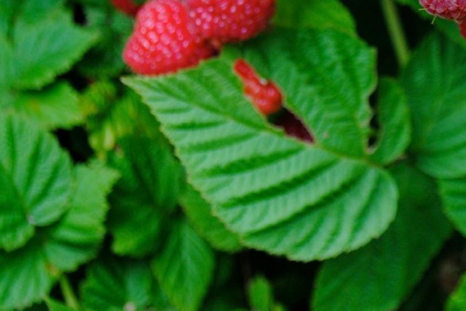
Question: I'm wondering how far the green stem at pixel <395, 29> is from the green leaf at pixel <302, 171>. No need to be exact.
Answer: 2 inches

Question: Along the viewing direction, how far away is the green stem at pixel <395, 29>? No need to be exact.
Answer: 13 inches

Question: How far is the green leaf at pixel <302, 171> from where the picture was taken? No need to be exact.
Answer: 12 inches

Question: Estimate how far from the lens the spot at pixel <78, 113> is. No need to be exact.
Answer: 13 inches

